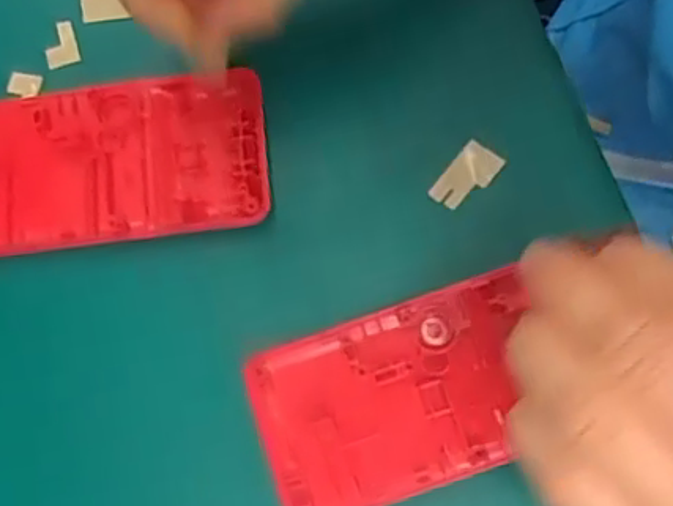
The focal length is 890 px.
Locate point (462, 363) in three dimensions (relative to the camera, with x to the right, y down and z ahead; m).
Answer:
(0.044, 0.038, 0.309)

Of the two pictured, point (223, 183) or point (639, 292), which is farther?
point (223, 183)

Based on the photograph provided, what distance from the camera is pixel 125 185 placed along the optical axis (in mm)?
336

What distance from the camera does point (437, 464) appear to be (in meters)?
0.303

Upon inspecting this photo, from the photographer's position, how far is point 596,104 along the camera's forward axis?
42.5 cm

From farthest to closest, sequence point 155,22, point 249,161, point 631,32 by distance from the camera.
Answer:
1. point 631,32
2. point 249,161
3. point 155,22

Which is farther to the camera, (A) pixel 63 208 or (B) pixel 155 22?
(A) pixel 63 208

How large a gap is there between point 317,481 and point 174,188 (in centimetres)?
12.0

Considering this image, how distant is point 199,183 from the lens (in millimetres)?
336

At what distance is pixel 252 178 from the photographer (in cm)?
32.4

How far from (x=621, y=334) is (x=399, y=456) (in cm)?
13.4

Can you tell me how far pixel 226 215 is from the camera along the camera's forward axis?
329 millimetres

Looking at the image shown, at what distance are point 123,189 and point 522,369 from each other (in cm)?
19.0

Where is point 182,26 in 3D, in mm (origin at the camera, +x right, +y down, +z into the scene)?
(-51, -75, 291)

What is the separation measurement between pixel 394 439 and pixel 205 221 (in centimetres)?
10.5

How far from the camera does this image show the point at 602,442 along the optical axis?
0.182 metres

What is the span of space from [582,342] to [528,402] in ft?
0.059

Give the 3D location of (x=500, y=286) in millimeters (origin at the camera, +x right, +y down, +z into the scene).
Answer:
(58, 12, 312)

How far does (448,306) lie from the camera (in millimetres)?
313

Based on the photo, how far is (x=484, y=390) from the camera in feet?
1.010

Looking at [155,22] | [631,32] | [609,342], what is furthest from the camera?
[631,32]

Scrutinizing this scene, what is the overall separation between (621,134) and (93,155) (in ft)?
0.791

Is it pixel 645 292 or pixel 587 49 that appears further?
pixel 587 49
